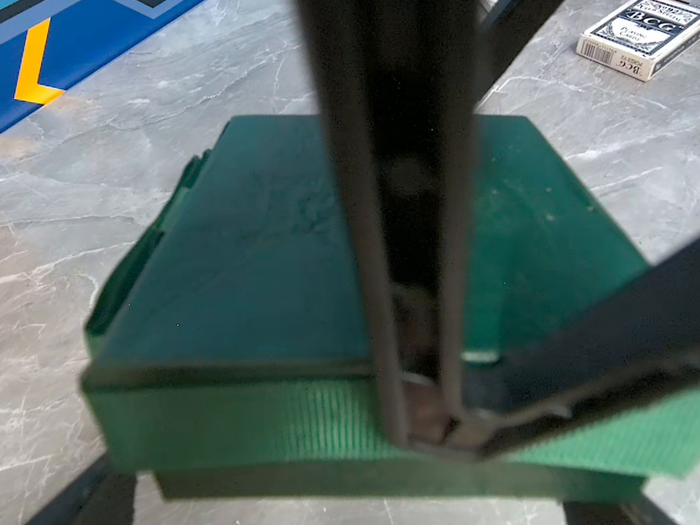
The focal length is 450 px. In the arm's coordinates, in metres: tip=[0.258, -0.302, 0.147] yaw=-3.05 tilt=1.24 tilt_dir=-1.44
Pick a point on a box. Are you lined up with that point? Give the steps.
Box: at (637, 40)
Going straight down, the gripper lands at: (350, 468)
Gap right in the picture ≈ 0.233 m
Gap up in the picture ≈ 0.330 m
Picture right, in the arm's axes = (cos(yaw), sin(yaw)) = (cos(-3.05), sin(-3.05)) = (-0.996, -0.091)
Picture up, in the arm's axes = (-sin(yaw), cos(yaw)) = (0.091, -0.996)
Move = gap right × picture right + gap up × picture up = 0.233 × (-0.996, -0.091) + 0.330 × (0.091, -0.996) = (-0.202, -0.350) m
Goal = tip + move = (0.258, -0.302) + (-0.202, -0.350) = (0.056, -0.652) m
Distance to move = √((-0.202)² + (-0.350)²) = 0.404 m
Lined up (within 0.02 m)? 0.404 ≥ 0.02, so no
